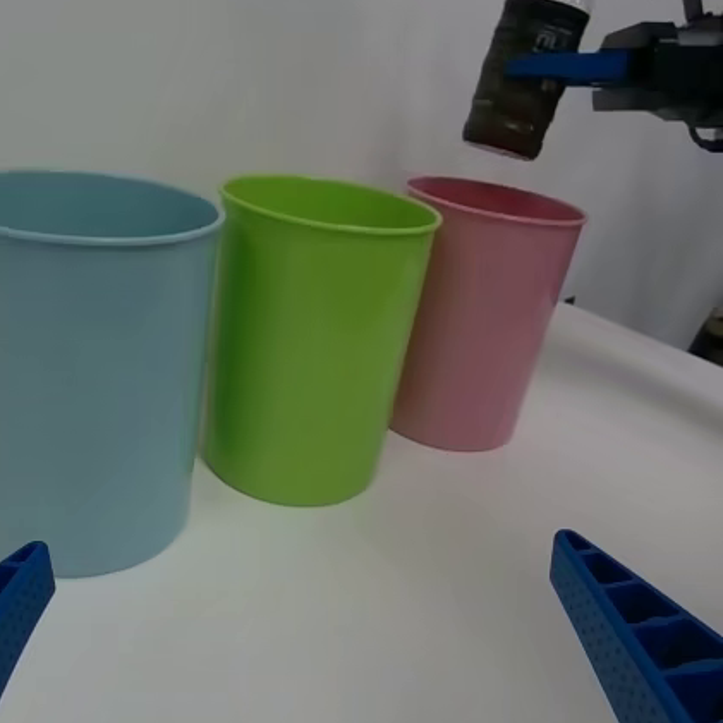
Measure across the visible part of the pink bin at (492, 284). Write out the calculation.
Actual size ~ 25.6 cm
Edge pixels: (465, 451), (498, 185)
Size in pixels = sqrt((498 - 465)**2 + (451 - 185)**2) = 268 px
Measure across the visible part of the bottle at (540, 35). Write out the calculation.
Actual size ~ 5.9 cm
Edge pixels: (500, 21), (576, 48)
Size in pixels = sqrt((576 - 500)**2 + (48 - 21)**2) = 81 px
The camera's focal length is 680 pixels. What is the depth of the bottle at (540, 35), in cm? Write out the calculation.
Distance = focal length * actual size / size in pixels = 680 * 5.9 / 81 = 49.5 cm
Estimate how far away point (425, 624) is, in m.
0.398
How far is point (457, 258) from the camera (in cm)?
51.8
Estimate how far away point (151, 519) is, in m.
0.414
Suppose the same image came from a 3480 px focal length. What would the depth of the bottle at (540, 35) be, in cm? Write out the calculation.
Distance = focal length * actual size / size in pixels = 3480 * 5.9 / 81 = 253.5 cm
